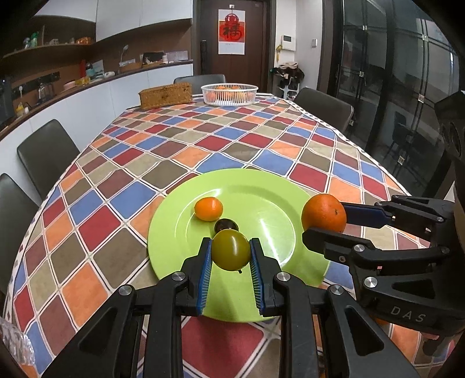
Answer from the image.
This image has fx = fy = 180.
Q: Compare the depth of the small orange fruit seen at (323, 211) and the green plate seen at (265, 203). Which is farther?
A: the green plate
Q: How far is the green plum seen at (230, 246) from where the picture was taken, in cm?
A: 10.6 centimetres
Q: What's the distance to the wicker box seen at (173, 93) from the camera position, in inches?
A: 27.6 inches
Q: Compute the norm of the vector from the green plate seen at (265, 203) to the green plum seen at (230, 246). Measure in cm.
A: 15.3 centimetres
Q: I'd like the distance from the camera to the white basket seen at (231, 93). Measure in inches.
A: 26.6 inches
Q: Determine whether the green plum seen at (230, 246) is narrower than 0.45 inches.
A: no
